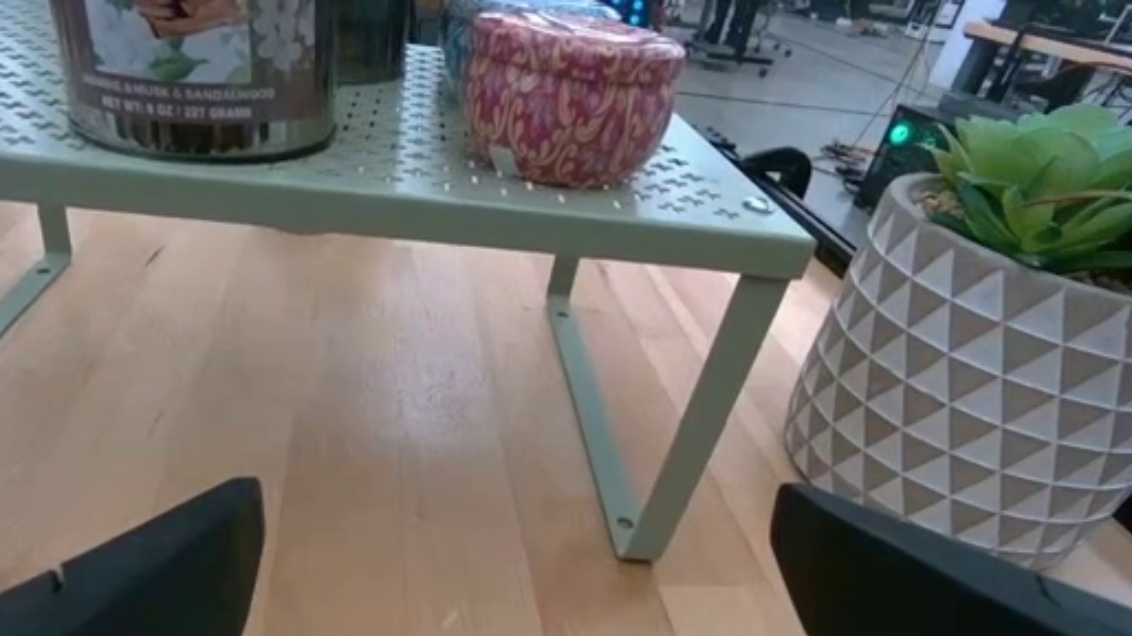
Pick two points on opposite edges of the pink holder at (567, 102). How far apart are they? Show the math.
Actual span ≈ 5.7 cm
Edges: (468, 87), (671, 114)
Apparent span = √((671 − 468)² + (114 − 87)²) = 205 px
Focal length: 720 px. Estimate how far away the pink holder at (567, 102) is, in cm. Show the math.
Depth = focal length × actual span ÷ apparent span = 720 × 5.7 ÷ 205 = 20.0 cm
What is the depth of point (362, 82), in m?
0.276
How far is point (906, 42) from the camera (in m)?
3.949
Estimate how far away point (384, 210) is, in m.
0.184
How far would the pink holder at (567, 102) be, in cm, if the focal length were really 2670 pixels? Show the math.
Depth = focal length × actual span ÷ apparent span = 2670 × 5.7 ÷ 205 = 74.2 cm
